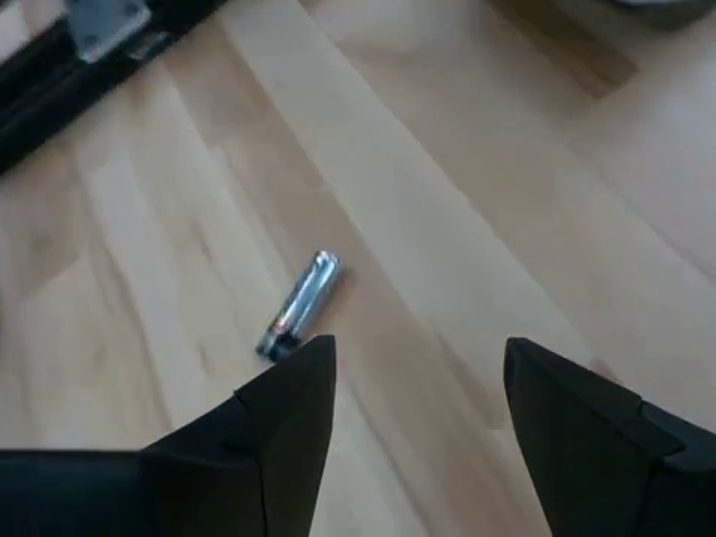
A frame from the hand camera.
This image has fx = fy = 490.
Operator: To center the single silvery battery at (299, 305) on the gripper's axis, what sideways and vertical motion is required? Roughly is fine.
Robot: Left by 42 millimetres, down by 23 millimetres.
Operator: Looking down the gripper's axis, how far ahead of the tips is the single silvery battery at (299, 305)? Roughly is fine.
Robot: About 84 millimetres.
